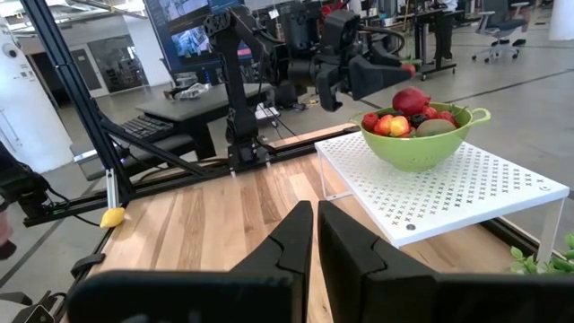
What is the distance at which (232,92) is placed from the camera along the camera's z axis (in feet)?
2.498

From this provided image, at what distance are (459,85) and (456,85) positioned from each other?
0.133ft

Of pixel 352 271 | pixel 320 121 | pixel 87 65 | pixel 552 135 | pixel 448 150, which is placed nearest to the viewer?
pixel 352 271

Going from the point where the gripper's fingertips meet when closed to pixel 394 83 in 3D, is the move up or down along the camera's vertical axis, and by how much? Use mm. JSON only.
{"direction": "up", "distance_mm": 129}

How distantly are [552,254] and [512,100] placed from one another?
337.4cm

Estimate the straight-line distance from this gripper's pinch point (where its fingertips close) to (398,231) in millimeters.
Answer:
251

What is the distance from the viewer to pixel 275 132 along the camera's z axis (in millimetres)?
3354

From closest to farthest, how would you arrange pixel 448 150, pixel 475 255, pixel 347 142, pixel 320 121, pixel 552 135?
pixel 448 150 → pixel 475 255 → pixel 347 142 → pixel 552 135 → pixel 320 121

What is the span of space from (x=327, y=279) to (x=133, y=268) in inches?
23.40

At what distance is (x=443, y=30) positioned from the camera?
13.657 ft

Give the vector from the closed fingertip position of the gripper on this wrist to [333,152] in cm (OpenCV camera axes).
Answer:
(7.0, -3.9, 43.6)

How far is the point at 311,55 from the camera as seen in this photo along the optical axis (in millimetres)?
475

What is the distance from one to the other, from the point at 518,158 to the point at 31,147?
4.728m

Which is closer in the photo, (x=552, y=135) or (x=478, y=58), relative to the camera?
(x=552, y=135)

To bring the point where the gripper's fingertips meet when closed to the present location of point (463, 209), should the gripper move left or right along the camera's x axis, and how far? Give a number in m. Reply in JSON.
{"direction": "right", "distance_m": 0.192}

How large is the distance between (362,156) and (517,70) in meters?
4.563

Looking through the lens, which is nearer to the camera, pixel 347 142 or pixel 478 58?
pixel 347 142

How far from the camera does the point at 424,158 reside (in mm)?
386

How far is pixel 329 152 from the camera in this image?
1.801 feet

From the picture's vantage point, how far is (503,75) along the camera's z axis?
3.690m

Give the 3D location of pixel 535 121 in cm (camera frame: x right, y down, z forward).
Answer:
(211.9, -36.0, 249.9)

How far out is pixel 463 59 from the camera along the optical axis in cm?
488.0

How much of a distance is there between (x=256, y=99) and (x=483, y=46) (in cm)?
542.5

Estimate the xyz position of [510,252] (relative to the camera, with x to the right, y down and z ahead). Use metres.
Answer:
(0.330, 0.133, 0.433)

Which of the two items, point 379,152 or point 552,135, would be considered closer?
point 379,152

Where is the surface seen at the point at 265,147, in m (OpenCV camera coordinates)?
(-0.076, -0.048, 0.896)

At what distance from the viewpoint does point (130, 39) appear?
4.377m
